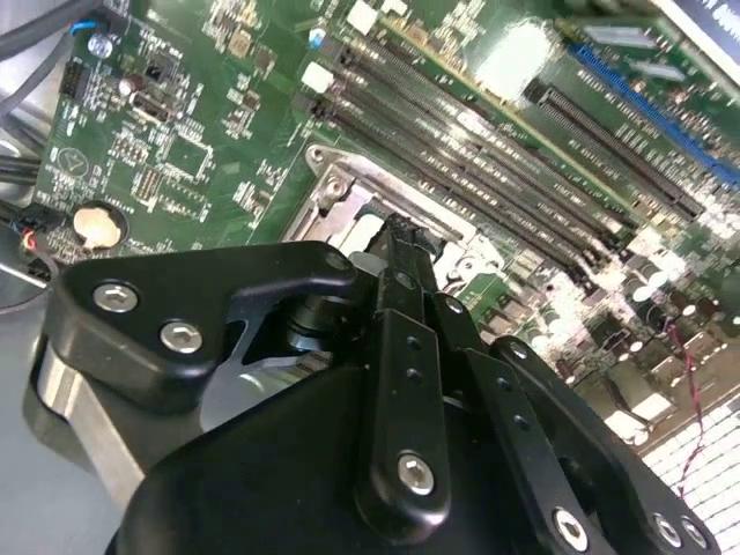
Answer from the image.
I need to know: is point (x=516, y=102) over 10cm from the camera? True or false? true
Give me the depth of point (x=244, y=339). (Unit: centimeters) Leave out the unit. 9.4
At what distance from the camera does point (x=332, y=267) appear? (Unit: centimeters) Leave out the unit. 10.9
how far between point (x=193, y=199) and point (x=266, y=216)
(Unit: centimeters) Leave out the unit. 3.2
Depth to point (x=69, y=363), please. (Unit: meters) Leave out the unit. 0.068
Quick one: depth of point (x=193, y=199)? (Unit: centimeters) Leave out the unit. 19.8
